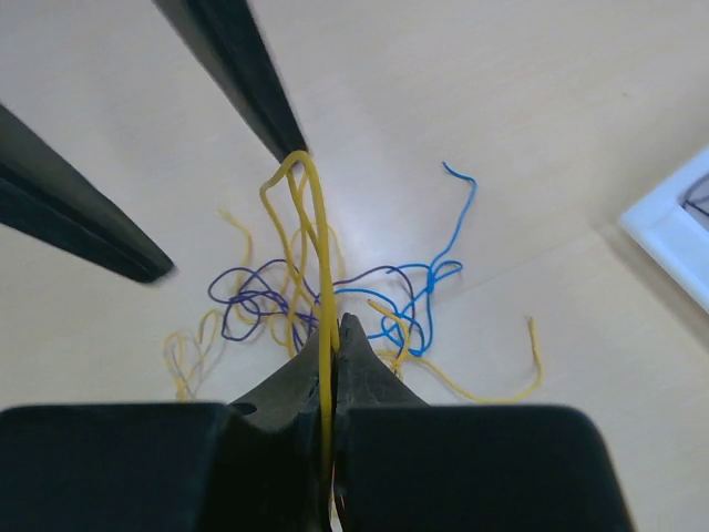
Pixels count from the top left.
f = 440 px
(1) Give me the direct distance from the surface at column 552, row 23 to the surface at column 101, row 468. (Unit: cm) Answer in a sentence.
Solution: The estimated distance from the surface at column 101, row 468 to the surface at column 552, row 23 is 40.7 centimetres.
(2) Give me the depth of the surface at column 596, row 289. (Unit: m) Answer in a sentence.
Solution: From where the picture was taken, the surface at column 596, row 289 is about 0.277 metres away.
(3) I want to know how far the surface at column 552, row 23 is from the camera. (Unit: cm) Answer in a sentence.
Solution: The surface at column 552, row 23 sits 33.8 centimetres from the camera.
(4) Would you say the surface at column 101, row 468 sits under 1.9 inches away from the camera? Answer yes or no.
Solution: yes
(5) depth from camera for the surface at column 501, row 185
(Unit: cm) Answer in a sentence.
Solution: The range from the camera to the surface at column 501, row 185 is 30.4 centimetres.
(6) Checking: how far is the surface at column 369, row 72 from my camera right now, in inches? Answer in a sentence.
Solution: The surface at column 369, row 72 has a depth from the camera of 13.5 inches.
